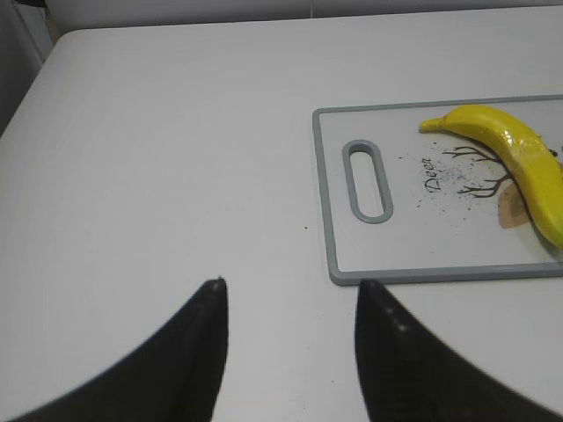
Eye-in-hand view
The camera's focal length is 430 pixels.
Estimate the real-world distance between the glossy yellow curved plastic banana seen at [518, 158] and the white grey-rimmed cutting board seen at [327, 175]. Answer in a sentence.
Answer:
Going straight from the glossy yellow curved plastic banana seen at [518, 158] to the white grey-rimmed cutting board seen at [327, 175] covers 0.18 m.
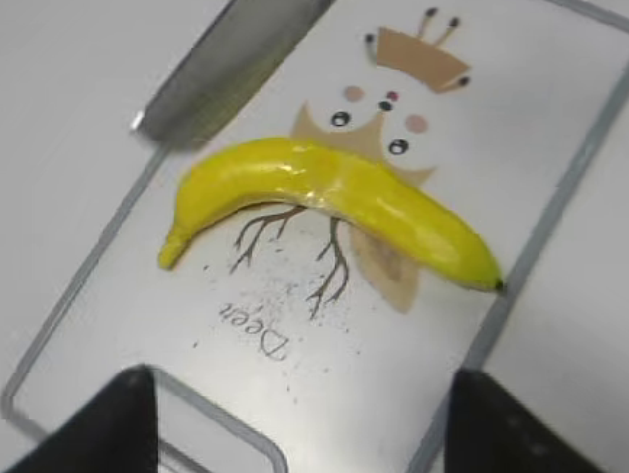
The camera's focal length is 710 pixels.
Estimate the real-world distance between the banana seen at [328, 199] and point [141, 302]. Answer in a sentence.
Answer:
Going straight from the banana seen at [328, 199] to point [141, 302] covers 0.12 m.
